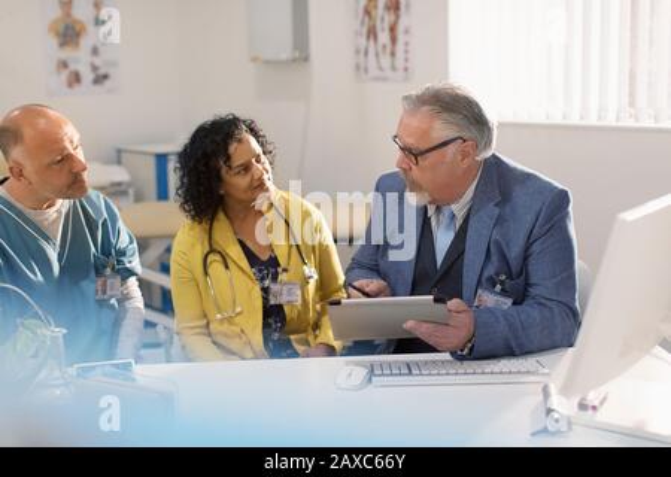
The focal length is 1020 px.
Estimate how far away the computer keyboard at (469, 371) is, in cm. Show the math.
Edge pixels: (369, 375), (547, 369)
True span ≈ 33.4 cm
Span in the image = √((547 − 369)² + (375 − 369)²) = 178 px
Depth = focal length × true span / span in the image = 1020 × 33.4 / 178 = 191.4 cm
